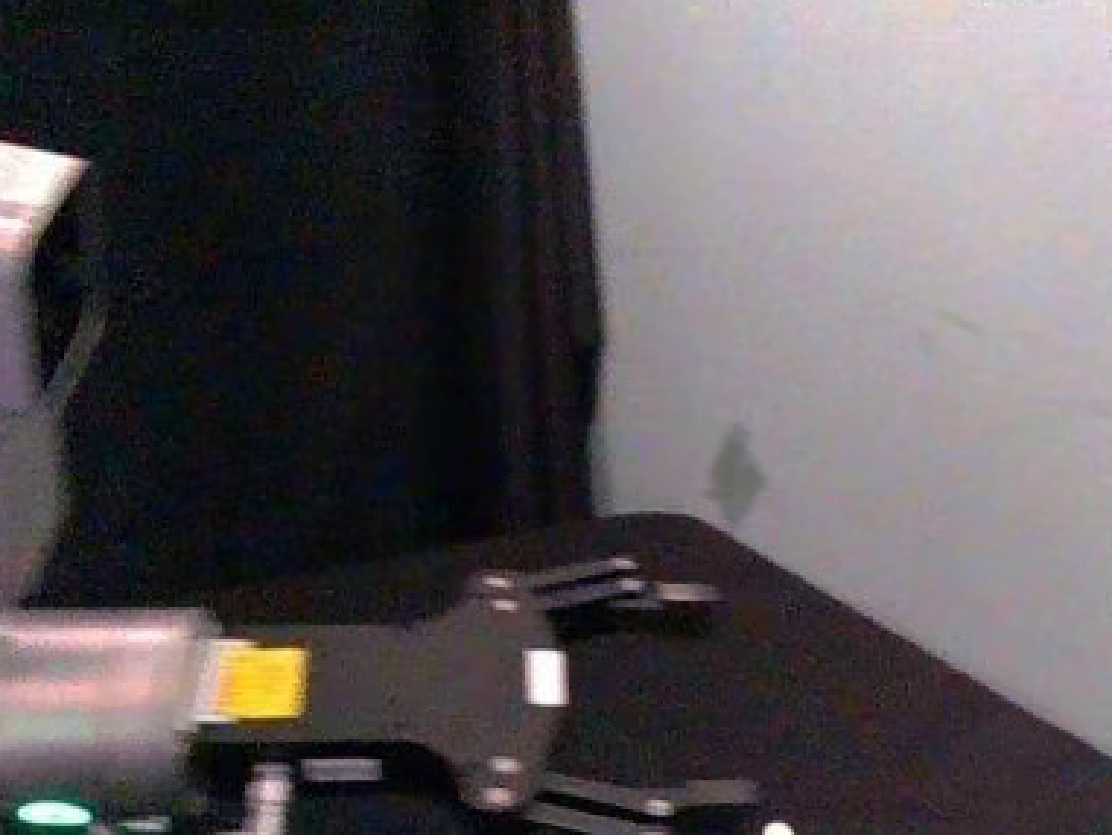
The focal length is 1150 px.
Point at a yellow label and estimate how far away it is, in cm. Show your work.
Pixel: (261, 681)
Opposite edges: (220, 684), (304, 684)
Size in pixels = 304 - 220 = 84 px
Physical size ≈ 2.2 cm
Distance = focal length * physical size / size in pixels = 1150 * 2.2 / 84 = 30.1 cm
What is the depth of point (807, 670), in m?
0.62
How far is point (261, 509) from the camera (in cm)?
91.8
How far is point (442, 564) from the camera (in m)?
0.77
